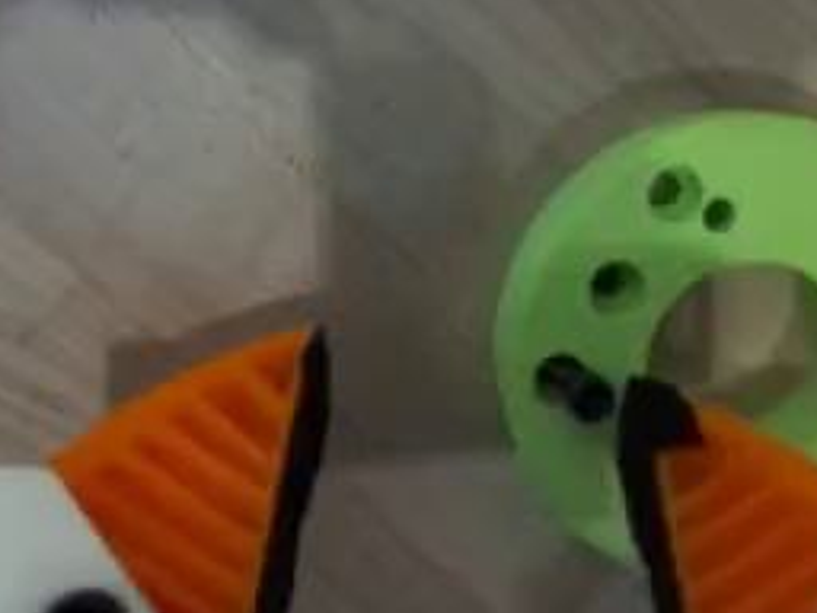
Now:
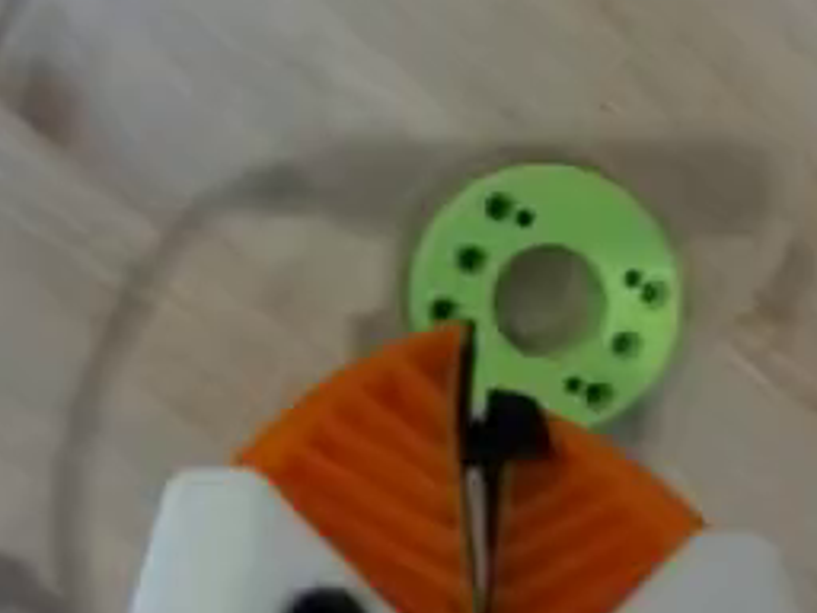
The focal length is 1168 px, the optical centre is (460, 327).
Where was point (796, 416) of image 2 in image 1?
out of view
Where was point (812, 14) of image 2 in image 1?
out of view
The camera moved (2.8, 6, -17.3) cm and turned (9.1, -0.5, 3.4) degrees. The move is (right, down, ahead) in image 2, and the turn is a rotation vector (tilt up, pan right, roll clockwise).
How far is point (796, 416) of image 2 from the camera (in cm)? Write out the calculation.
Same point in image 1: out of view, so can't triangulate
Depth ~ 41.5 cm
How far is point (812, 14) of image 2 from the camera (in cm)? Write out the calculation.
Same point in image 1: out of view, so can't triangulate
Depth ~ 39.9 cm
